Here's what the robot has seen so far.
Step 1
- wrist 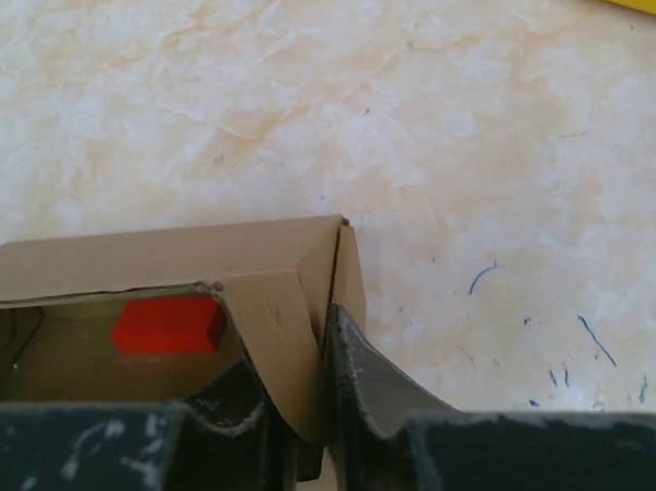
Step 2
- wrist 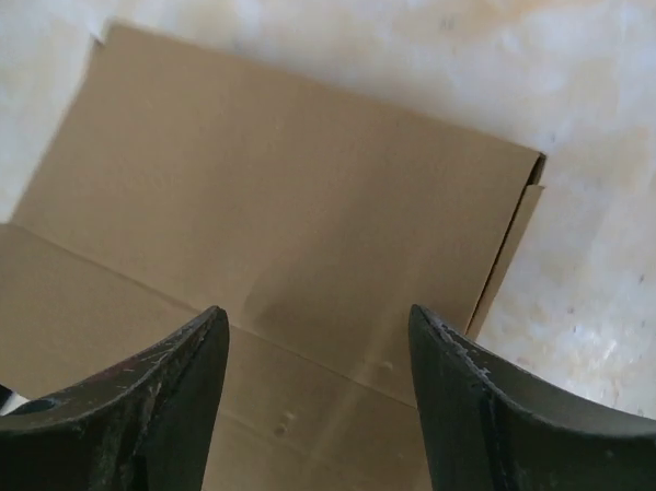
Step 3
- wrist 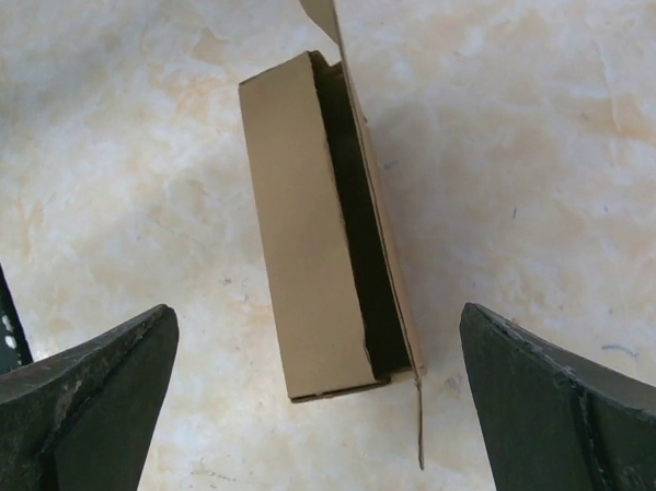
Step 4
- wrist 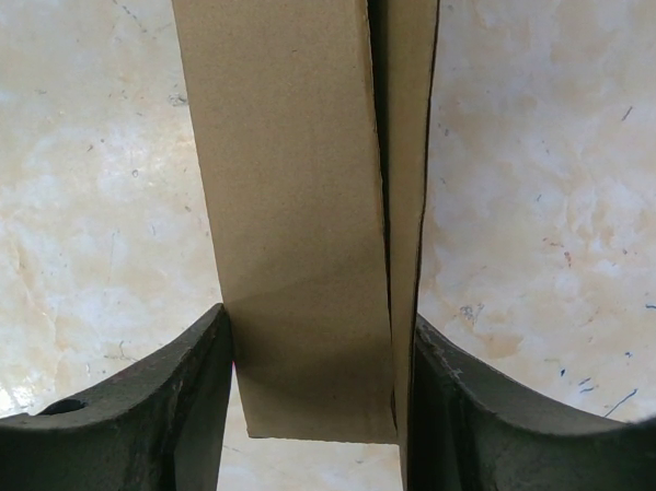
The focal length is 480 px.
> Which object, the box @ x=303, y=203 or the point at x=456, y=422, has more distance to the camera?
It would be the box @ x=303, y=203.
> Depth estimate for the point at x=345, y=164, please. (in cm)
Around 11.6 centimeters.
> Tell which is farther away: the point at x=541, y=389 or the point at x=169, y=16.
The point at x=541, y=389 sits farther back.
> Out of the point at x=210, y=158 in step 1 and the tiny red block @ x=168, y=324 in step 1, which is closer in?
The tiny red block @ x=168, y=324 in step 1 is nearer the lens.
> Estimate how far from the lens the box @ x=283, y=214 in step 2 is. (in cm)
Estimated at 17.3 centimeters.
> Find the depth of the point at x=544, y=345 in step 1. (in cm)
I'd say 20.7 centimeters.
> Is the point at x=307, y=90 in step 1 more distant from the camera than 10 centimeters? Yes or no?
yes
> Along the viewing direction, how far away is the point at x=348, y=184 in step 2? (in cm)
I'd say 17.0 centimeters.
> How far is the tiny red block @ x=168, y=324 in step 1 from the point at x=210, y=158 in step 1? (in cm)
Looks like 10.3 centimeters.
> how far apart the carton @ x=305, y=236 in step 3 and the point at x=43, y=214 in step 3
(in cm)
Roughly 27.9 centimeters.
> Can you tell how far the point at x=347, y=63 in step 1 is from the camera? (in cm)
That's 27.0 centimeters.
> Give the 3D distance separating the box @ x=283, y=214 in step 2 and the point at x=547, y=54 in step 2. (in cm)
The distance is about 12.6 centimeters.
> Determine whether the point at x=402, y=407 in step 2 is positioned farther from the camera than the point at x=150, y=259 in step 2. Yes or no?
no
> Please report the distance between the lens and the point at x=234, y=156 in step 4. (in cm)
That's 12.3 centimeters.
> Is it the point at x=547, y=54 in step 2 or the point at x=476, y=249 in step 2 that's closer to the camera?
The point at x=476, y=249 in step 2 is closest.
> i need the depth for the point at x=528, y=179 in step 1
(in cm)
I'd say 23.0 centimeters.
